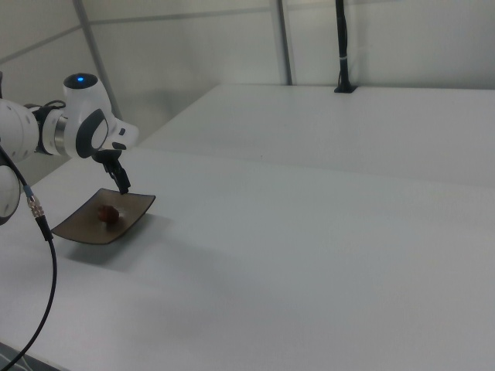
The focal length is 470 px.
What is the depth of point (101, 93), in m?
1.012
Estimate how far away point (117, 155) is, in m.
1.163
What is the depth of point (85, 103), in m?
0.980
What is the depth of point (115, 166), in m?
1.174
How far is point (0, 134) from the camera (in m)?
0.690
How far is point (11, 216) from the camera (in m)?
0.638
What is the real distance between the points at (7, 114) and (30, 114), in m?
0.055
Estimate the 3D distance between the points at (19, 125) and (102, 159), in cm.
41.4
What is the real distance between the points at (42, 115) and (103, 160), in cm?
20.6
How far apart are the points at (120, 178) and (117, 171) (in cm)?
2.3
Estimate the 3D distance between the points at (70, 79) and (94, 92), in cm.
6.1
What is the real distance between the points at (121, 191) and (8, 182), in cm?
61.9
